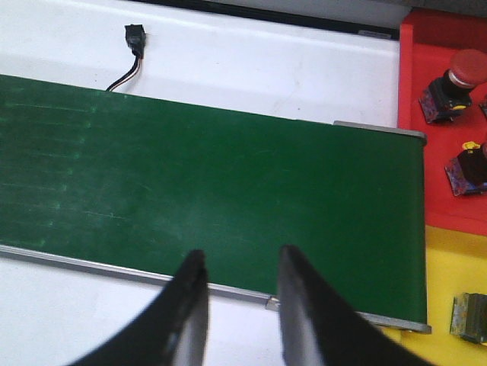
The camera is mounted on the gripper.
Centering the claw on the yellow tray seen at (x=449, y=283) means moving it 7.0 in to the right and 5.3 in down.
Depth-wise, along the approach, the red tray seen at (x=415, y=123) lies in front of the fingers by 11.6 in.
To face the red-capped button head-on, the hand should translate 7.4 in to the right and 1.2 in up.
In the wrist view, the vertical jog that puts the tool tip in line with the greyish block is 5.4 in down.
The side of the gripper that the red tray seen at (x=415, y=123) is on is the right.
